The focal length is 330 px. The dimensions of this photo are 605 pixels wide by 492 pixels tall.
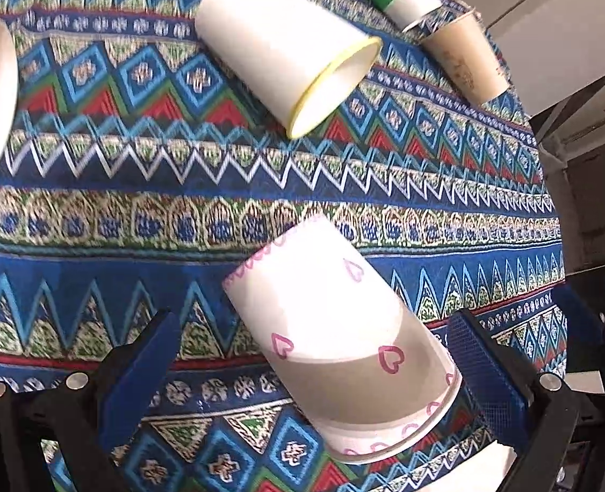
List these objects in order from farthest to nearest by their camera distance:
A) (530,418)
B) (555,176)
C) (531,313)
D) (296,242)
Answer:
(555,176)
(531,313)
(296,242)
(530,418)

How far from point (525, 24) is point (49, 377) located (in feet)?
3.14

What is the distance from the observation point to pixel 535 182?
0.33m

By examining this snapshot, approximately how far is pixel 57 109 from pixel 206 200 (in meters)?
0.10

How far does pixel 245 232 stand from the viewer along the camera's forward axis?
6.50 inches

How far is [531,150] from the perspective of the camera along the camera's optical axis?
1.156 ft

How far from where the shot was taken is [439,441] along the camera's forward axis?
0.19m

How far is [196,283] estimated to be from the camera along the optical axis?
14.9 centimetres

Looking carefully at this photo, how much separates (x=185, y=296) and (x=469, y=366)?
0.398ft

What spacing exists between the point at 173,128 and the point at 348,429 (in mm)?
162

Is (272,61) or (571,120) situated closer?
(272,61)

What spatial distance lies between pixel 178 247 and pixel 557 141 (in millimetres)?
2392

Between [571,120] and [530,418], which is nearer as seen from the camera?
[530,418]

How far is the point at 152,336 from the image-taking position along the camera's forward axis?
95mm

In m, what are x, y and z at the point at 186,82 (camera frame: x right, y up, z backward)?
(-0.068, 0.092, -0.165)

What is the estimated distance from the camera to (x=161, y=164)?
15.0cm

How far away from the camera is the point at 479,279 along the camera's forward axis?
24.1 centimetres

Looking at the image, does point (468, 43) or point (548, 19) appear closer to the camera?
point (468, 43)

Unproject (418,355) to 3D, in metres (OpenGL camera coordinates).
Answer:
(0.041, -0.039, -0.108)

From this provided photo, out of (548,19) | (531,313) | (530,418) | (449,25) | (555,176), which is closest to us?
(530,418)

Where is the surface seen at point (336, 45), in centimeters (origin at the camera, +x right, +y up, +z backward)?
(1.5, 8.8, -12.7)

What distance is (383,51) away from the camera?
25.0cm

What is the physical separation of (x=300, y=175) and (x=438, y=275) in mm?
119
